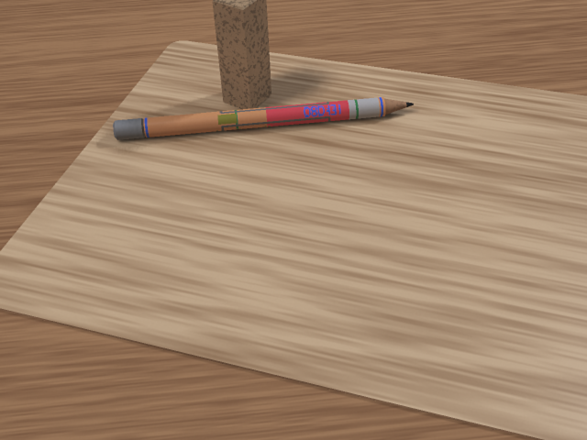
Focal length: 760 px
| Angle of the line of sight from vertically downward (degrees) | 47 |
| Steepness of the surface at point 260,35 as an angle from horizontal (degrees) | 90 |
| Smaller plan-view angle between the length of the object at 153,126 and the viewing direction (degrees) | 85 |
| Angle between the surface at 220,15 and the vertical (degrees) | 0 |
